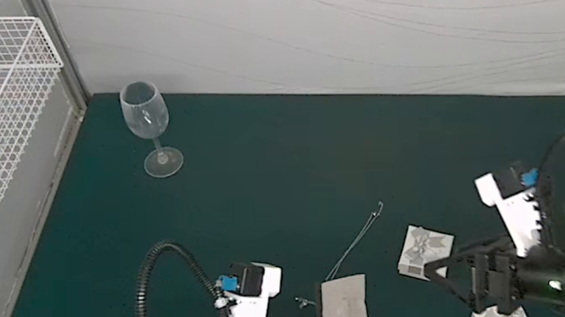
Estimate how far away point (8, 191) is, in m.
0.698
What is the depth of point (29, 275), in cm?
99.8
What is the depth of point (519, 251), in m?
0.634
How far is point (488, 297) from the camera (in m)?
0.628
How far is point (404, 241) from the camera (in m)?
0.995
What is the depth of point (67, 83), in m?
1.198
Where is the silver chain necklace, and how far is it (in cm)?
(344, 258), 101.2 cm
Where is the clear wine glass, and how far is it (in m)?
(143, 105), 0.988 m
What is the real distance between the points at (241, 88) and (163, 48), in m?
0.171
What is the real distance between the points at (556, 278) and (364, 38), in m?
0.664
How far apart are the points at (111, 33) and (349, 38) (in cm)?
44.1
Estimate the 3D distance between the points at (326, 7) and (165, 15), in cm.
29.1
